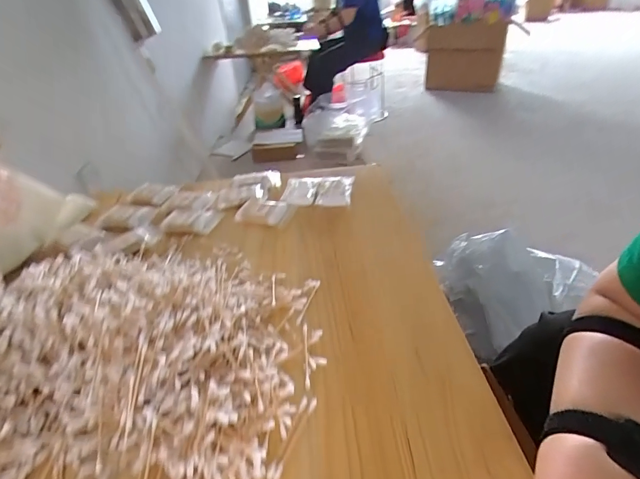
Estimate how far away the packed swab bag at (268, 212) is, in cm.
62.1
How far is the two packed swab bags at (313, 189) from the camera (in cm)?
67.9
